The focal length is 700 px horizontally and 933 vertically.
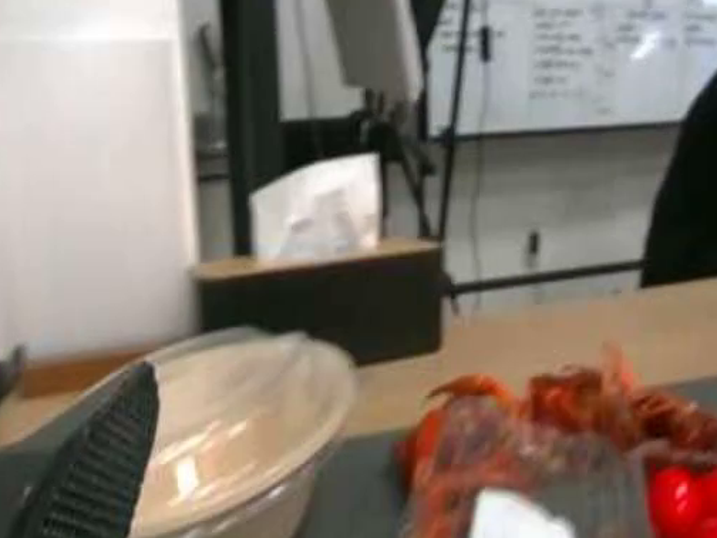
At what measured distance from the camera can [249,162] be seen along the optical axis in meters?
0.797

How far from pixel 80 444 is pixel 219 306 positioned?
0.483 m

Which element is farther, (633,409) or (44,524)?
(633,409)

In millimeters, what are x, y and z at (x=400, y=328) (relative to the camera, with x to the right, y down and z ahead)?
(39, 40, 629)

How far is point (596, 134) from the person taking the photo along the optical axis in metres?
2.842

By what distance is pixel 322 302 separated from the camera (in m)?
0.599

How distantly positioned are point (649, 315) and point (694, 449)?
0.374 metres

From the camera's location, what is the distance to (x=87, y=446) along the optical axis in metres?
0.096

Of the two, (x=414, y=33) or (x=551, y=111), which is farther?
(x=551, y=111)

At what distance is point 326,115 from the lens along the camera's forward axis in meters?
2.697

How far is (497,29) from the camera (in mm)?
2601

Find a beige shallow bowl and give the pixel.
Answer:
(228, 464)

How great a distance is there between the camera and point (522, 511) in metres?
0.365

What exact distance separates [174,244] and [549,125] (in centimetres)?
231.4

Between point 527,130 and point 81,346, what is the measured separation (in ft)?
7.565

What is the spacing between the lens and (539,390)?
1.679 ft

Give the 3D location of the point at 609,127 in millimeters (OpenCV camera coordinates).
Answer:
(1020, -429, 2798)

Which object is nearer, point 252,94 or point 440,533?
point 440,533
